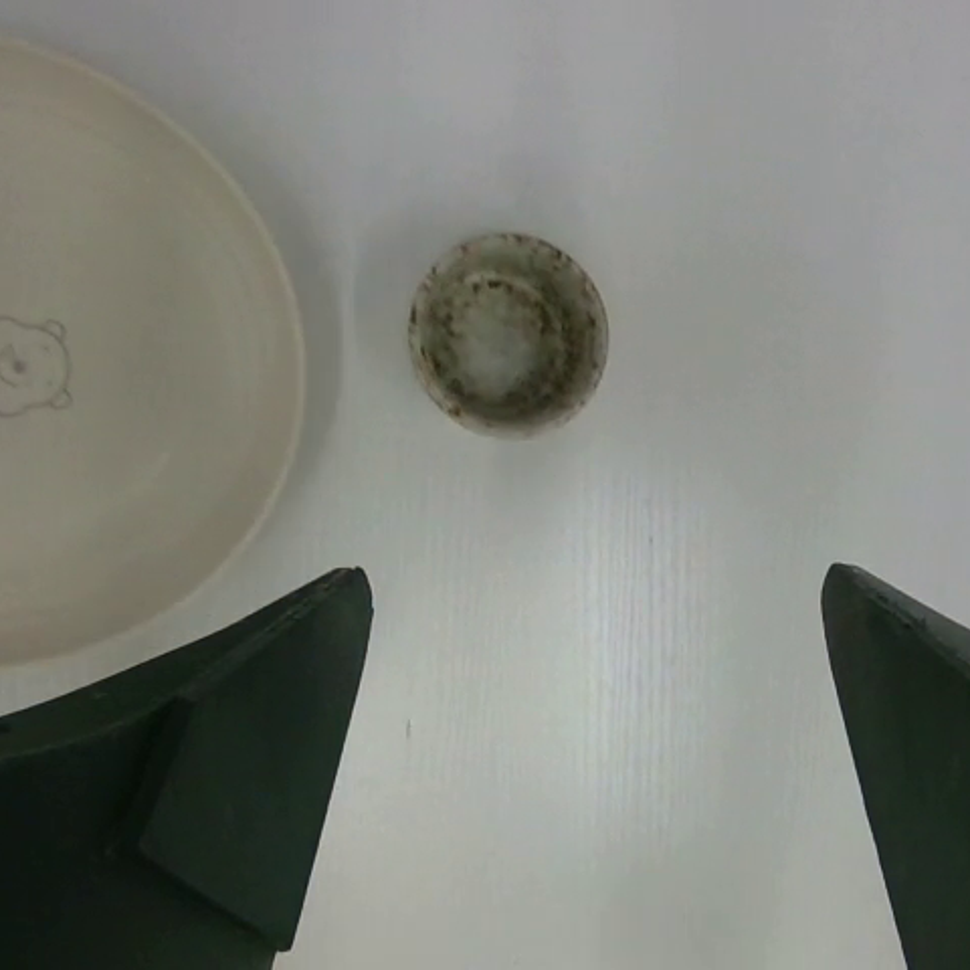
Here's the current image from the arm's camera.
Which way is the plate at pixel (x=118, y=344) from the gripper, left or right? Left, judging by the image.
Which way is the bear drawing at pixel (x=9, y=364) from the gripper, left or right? Left, judging by the image.
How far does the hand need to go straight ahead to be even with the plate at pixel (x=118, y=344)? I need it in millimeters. Estimated 131 millimeters.
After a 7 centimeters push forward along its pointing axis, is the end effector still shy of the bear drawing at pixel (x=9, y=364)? yes
